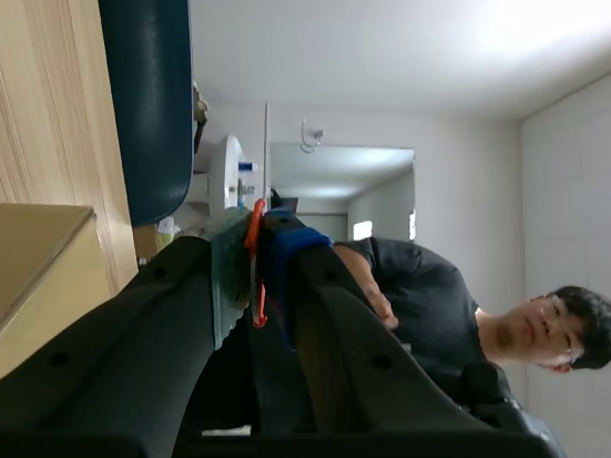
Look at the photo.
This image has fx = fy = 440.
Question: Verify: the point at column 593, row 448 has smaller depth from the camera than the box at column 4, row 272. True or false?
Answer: false

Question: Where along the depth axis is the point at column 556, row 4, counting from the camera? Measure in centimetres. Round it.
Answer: 153 cm

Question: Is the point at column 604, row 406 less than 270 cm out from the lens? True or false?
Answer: true

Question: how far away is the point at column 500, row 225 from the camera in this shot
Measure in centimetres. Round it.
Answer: 266 cm

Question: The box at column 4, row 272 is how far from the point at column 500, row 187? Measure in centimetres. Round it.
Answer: 285 cm

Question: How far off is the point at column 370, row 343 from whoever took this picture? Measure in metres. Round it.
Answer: 0.07 m

